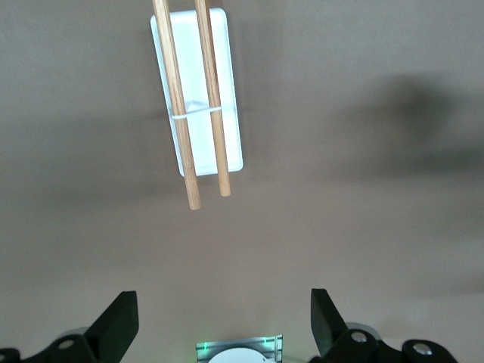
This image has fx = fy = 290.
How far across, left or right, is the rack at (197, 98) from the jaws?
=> left by 6.2 centimeters
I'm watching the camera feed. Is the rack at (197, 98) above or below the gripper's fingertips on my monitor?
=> above
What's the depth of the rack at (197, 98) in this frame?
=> about 44.8 centimeters
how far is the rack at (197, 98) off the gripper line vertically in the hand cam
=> up by 16.8 centimeters
